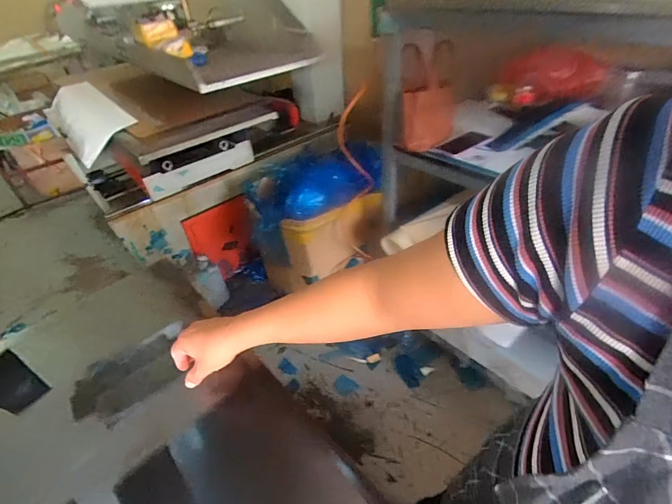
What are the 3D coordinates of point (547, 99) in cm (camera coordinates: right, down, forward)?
(62.2, -44.8, 102.5)

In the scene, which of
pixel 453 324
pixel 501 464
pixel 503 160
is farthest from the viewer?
pixel 503 160

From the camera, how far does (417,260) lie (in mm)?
328

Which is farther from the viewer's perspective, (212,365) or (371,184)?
(371,184)

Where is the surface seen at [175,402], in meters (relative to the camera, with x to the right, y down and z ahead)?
(-0.234, 0.219, 0.508)

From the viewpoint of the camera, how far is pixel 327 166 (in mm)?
1202

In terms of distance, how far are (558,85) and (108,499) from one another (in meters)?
1.367

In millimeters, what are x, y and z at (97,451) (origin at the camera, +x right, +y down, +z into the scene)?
(-318, 266, 466)

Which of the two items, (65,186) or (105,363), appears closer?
(105,363)

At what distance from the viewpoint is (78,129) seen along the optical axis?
1.286m

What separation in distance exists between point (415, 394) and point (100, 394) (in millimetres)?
1045

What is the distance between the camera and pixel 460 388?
49.69 inches

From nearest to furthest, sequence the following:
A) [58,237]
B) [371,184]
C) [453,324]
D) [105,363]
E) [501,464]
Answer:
1. [453,324]
2. [501,464]
3. [105,363]
4. [371,184]
5. [58,237]

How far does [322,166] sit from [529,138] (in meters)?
0.624

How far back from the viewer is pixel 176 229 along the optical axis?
1417 mm

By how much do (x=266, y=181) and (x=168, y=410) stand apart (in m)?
0.978

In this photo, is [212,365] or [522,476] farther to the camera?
[212,365]

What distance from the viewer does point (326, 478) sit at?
418 mm

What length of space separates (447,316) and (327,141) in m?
1.324

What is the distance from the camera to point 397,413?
1251mm

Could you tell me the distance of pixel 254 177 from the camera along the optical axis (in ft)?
4.407

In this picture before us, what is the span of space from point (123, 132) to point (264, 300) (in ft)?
3.026

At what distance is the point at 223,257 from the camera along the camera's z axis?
1647 millimetres
